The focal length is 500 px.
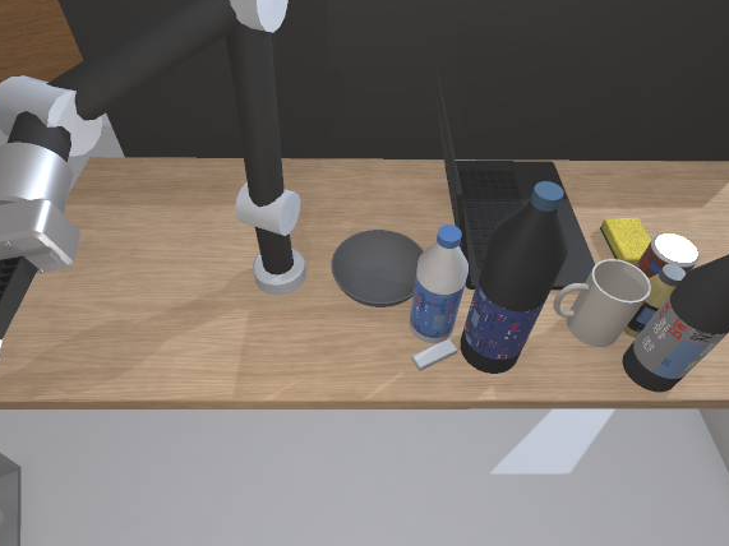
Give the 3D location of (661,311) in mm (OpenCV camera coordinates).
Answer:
(386, 50, 647)

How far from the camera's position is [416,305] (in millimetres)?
717

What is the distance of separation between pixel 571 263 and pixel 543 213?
371 mm

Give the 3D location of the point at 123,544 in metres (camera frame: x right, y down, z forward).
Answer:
(-0.586, 0.658, 1.230)

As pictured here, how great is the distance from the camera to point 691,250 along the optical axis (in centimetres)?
72.5

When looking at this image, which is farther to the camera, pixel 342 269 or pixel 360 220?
pixel 360 220

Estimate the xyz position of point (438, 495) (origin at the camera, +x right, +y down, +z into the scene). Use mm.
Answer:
(193, 578, 1311)

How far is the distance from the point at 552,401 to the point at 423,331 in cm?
20.4

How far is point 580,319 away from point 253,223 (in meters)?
0.502

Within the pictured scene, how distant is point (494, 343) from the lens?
0.671m

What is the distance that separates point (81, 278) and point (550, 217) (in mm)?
740

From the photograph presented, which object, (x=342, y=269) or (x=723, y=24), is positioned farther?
(x=723, y=24)

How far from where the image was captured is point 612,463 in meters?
1.369

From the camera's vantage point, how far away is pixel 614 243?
874mm

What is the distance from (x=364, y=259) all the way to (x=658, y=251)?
446 millimetres

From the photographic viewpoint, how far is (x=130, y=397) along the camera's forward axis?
0.699 m

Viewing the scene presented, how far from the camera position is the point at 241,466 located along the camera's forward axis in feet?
4.435

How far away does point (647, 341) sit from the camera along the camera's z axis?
67.6cm

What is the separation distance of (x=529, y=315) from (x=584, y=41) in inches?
27.52

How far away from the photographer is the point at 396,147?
120.6 cm
